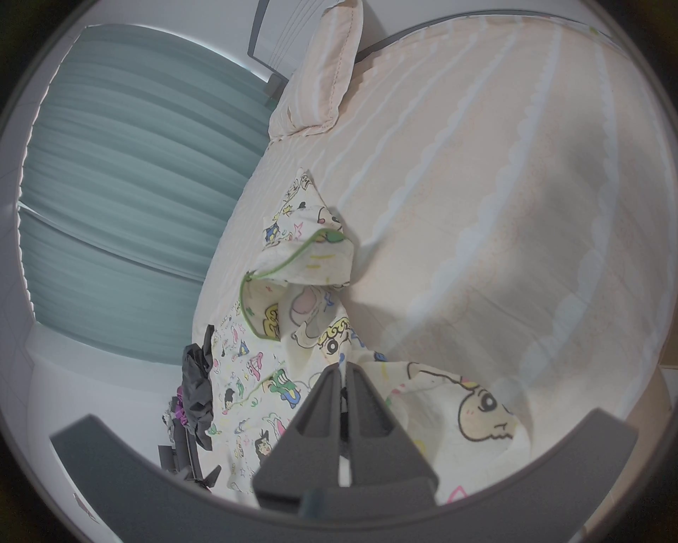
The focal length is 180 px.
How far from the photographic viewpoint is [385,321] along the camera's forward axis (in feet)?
0.438

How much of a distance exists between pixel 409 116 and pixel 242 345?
1.527ft

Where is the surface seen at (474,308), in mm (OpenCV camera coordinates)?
(82, 22, 94)

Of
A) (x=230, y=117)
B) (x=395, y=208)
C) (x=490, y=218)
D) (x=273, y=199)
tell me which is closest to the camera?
(x=490, y=218)

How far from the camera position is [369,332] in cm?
14.1

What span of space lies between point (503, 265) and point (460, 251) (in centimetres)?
2.9

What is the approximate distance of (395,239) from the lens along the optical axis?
14.9 cm

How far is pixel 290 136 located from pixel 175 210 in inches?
48.72

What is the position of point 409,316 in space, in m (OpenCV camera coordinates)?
(0.050, 0.031, 0.122)

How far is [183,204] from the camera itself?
3.617 feet

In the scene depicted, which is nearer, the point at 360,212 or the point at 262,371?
the point at 360,212

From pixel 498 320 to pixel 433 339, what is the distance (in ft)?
0.138

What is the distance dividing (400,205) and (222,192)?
1.539m

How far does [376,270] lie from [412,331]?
0.059 metres

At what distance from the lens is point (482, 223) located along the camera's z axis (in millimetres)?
102

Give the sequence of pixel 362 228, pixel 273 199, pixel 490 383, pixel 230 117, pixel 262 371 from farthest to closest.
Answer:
pixel 230 117 → pixel 273 199 → pixel 262 371 → pixel 362 228 → pixel 490 383

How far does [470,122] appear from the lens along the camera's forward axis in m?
0.121

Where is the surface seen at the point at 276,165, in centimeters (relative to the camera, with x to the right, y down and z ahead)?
(-21.3, -36.0, 55.1)

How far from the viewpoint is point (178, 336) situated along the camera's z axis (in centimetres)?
161.4

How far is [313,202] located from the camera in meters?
0.265

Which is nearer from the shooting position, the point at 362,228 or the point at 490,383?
the point at 490,383

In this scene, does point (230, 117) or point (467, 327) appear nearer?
point (467, 327)

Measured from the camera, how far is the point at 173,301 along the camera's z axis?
141.5cm
